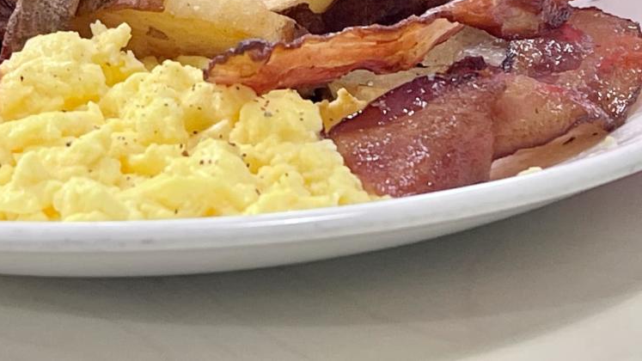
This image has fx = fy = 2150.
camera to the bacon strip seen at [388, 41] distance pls about 49.6 centimeters
